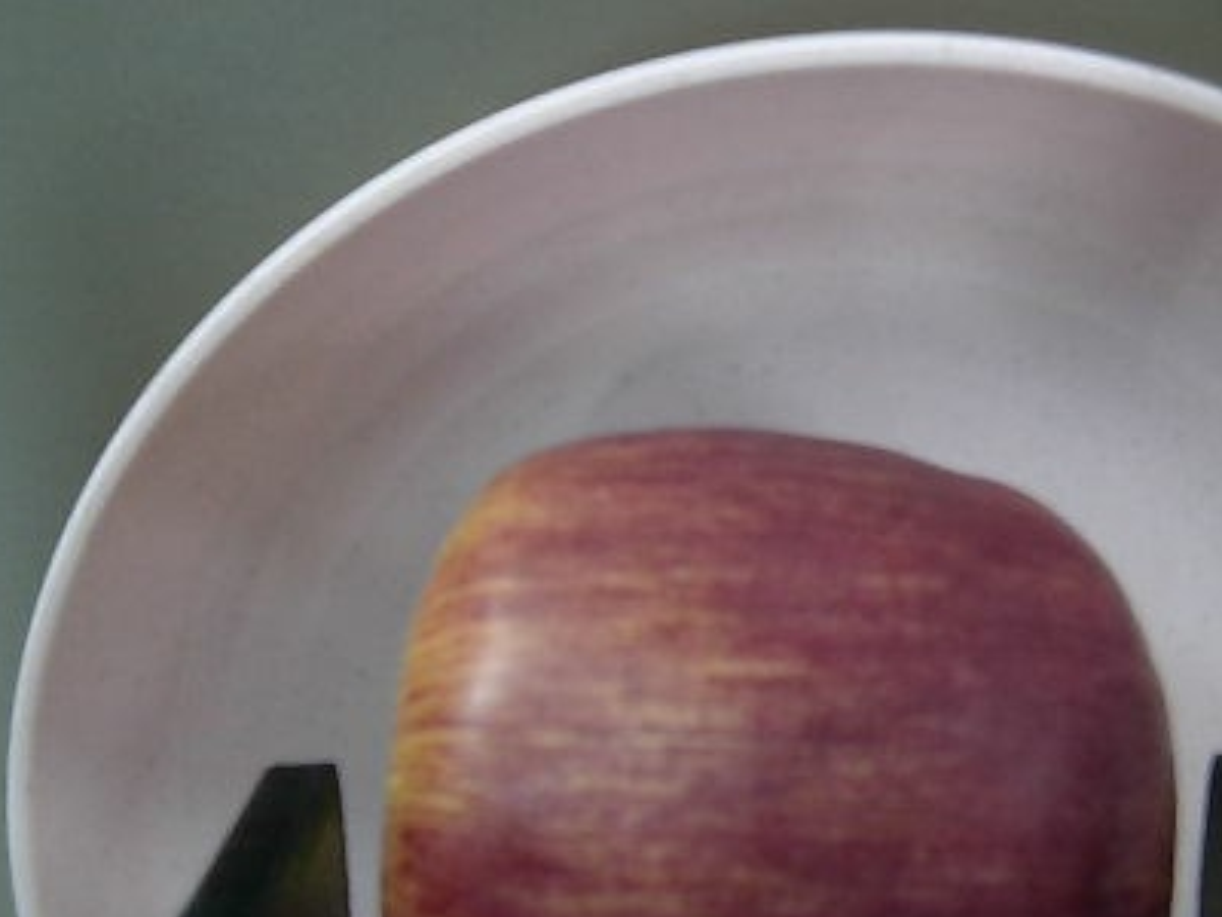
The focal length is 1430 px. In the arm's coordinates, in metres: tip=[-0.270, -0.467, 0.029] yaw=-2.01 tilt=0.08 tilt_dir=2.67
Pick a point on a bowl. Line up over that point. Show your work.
Bowl: pixel (1073, 276)
Spot straight below the gripper: (769, 803)
Error right in the image ≈ 0.034 m
Error up in the image ≈ 0.056 m
Image right, in the arm's axes = (cos(yaw), sin(yaw)) = (cos(-2.01), sin(-2.01)) = (-0.425, -0.905)
Image up, in the arm's axes = (-sin(yaw), cos(yaw)) = (0.905, -0.425)
Move = error right × image right + error up × image up = 0.034 × (-0.425, -0.905) + 0.056 × (0.905, -0.425) = (0.036, -0.055) m
Target = tip + move = (-0.270, -0.467) + (0.036, -0.055) = (-0.234, -0.522) m
Distance to move = √(0.036² + (-0.055)²) = 0.066 m
Lined up before moving (within 0.02 m)? 0.066 ≥ 0.02, so no
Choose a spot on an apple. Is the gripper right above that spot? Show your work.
Apple: pixel (780, 814)
Spot straight below the gripper: (769, 803)
Error right in the image ≈ -0.001 m
Error up in the image ≈ 0.026 m
Image right, in the arm's axes = (cos(yaw), sin(yaw)) = (cos(-2.01), sin(-2.01)) = (-0.425, -0.905)
Image up, in the arm's axes = (-sin(yaw), cos(yaw)) = (0.905, -0.425)
Move = error right × image right + error up × image up = -0.001 × (-0.425, -0.905) + 0.026 × (0.905, -0.425) = (0.024, -0.010) m
Target = tip + move = (-0.270, -0.467) + (0.024, -0.010) = (-0.246, -0.477) m
Distance to move = √(0.024² + (-0.010)²) = 0.026 m
Lined up (within 0.02 m)? 0.026 ≥ 0.02, so no
